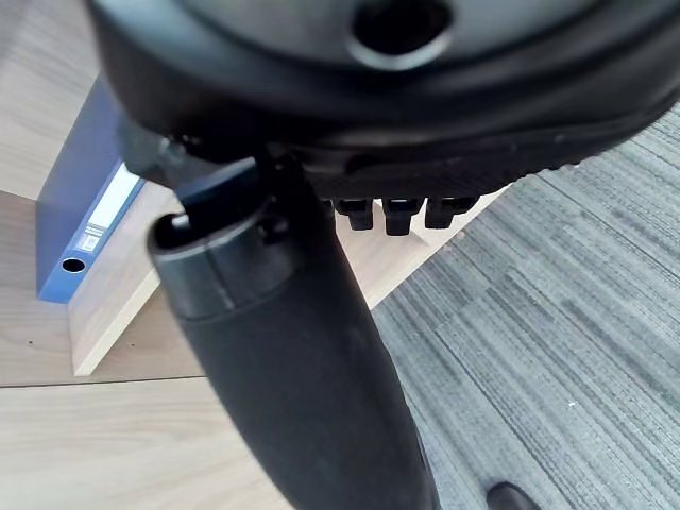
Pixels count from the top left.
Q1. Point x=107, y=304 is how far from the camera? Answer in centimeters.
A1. Close to 38.6 cm.

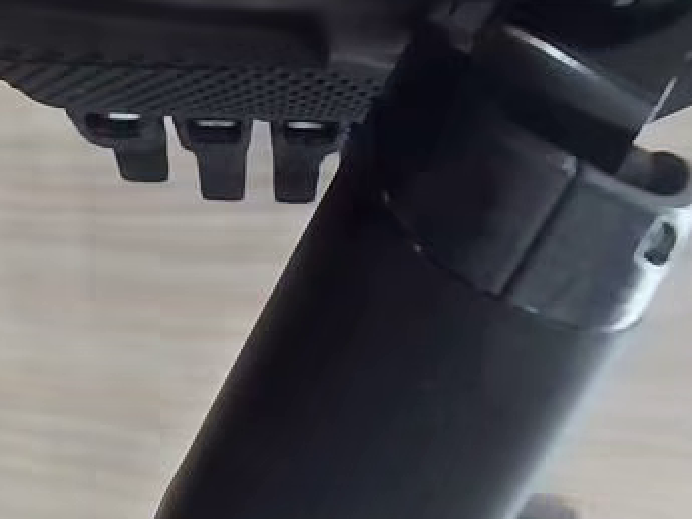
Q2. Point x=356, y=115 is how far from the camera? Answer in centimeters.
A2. Close to 8.6 cm.

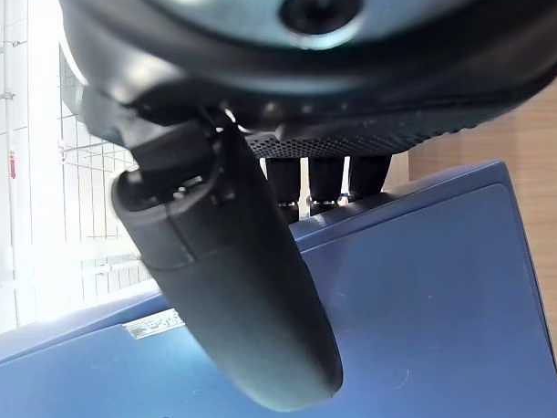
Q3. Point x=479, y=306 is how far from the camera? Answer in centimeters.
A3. Close to 11.6 cm.

